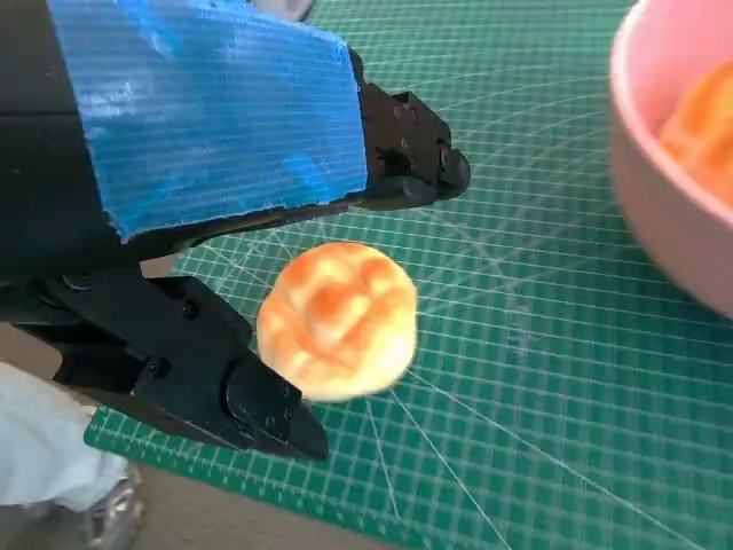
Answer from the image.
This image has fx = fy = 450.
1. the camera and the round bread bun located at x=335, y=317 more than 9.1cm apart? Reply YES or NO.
YES
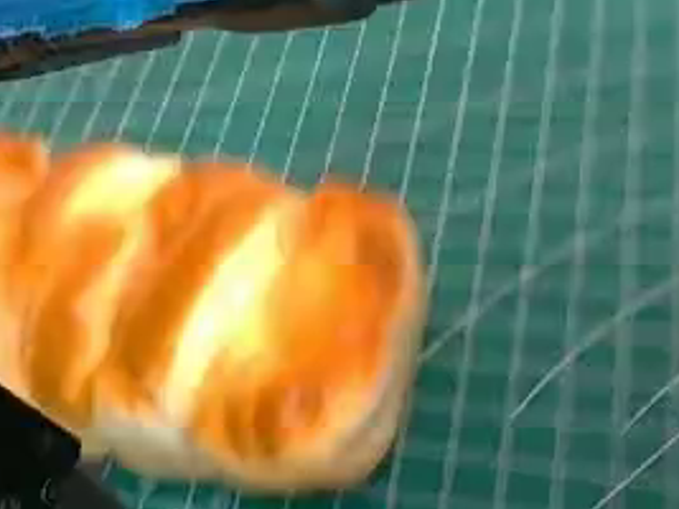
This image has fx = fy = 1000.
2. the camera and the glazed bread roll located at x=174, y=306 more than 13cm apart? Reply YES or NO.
YES
